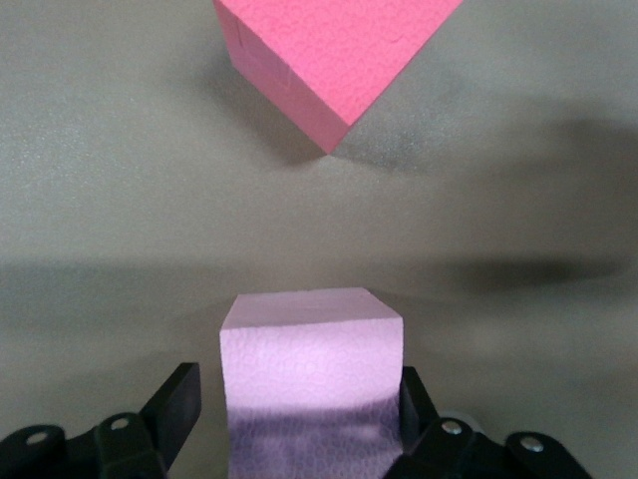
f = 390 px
- In this photo, is the pale pink block near (322, 57) on the right or the left side of the gripper?
- right
- The pale pink block near (322, 57) remains still. In the picture, must the cube near (313, 358) travel down or up to get to it?
- up
